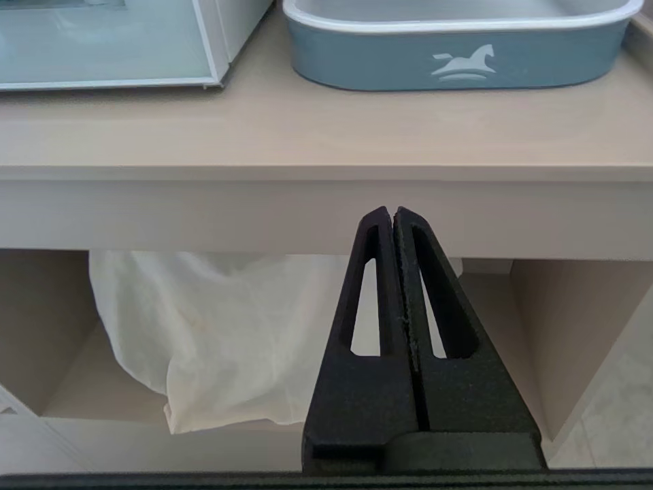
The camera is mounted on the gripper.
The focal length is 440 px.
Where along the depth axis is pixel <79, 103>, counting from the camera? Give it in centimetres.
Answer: approx. 43.2 cm
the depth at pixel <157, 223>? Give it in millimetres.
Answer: approx. 392 mm
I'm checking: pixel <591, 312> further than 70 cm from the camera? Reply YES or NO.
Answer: NO
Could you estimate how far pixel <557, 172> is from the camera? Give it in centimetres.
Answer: approx. 30.4 cm
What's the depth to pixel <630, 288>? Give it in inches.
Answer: approx. 16.7 in
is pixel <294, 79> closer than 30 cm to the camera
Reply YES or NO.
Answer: NO
